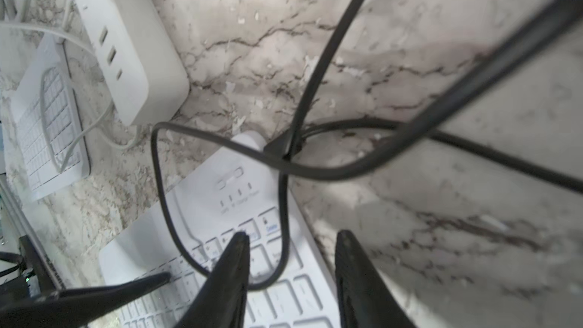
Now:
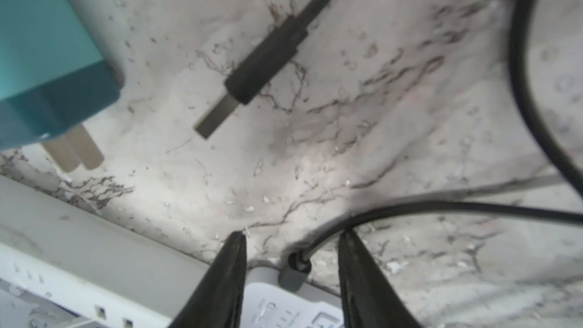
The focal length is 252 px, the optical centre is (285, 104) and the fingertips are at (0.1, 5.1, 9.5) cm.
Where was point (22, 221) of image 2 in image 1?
out of view
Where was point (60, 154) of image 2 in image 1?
out of view
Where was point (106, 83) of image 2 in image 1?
out of view
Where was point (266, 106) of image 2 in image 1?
out of view
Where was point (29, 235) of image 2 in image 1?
out of view
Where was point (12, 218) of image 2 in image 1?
out of view
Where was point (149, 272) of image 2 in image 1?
[149, 34]
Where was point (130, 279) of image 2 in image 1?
[135, 25]
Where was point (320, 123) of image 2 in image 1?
out of view
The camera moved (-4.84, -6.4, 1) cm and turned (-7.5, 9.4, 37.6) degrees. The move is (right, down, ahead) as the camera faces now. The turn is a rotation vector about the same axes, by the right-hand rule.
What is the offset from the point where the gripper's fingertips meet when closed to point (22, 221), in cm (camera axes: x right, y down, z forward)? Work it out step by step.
Same point in image 1: out of view, so can't triangulate
Depth by eye: about 11.8 cm
Right of the camera: about -12.4 cm
Down from the camera: about 5.2 cm
Offset = (right, down, depth) - fingertips = (-12.4, 5.2, 11.8) - (0.1, 5.1, 9.5) = (-12.5, 0.1, 2.3) cm
Would the fingertips close on that exact spot? no
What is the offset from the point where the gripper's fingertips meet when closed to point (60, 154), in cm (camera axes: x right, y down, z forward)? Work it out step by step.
Same point in image 1: out of view, so can't triangulate
Depth by eye: about 8.6 cm
Right of the camera = (x - centre x) * depth / focal length = (60 - 285) * 8.6 / 252 = -7.7 cm
Down from the camera = (y - centre y) * depth / focal length = (154 - 104) * 8.6 / 252 = 1.7 cm
Offset = (right, down, depth) - fingertips = (-7.7, 1.7, 8.6) - (0.1, 5.1, 9.5) = (-7.8, -3.4, -0.9) cm
Would the fingertips close on that exact spot? no
